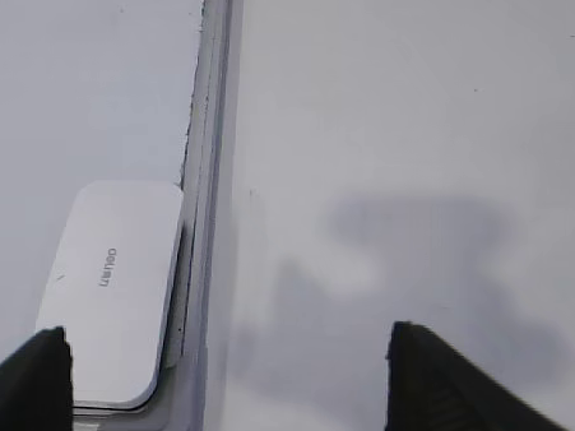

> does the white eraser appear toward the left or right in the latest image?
Left.
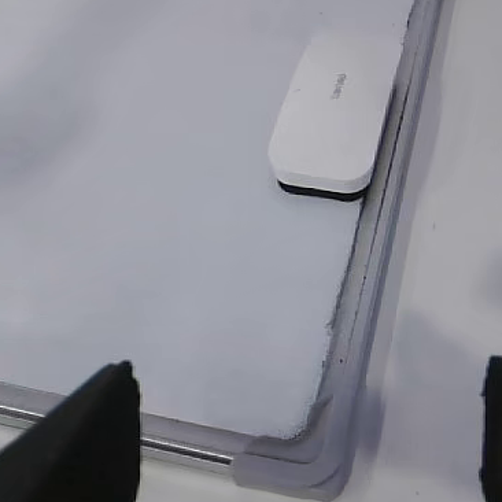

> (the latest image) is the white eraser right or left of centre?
Right.
